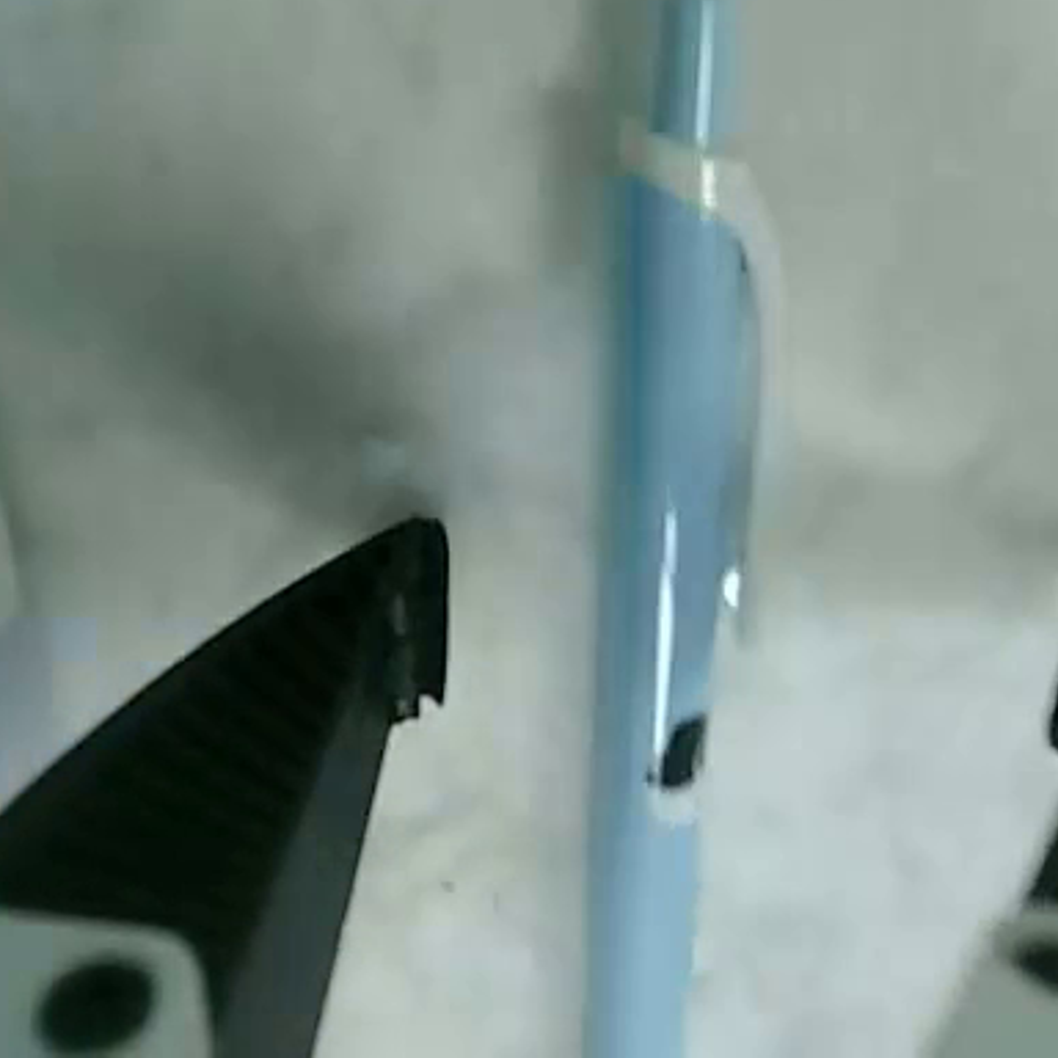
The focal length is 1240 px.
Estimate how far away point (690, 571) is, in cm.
13.6
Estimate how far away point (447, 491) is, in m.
0.14
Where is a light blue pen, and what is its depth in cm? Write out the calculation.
Pixel: (687, 307)
Endpoints: (607, 519), (748, 524)
Span in pixels = √((748 - 607)² + (524 - 519)²) = 141 px
Real span ≈ 1.5 cm
Distance from the camera = focal length · real span / span in pixels = 1240 · 1.5 / 141 = 13.2 cm
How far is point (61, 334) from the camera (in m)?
0.13
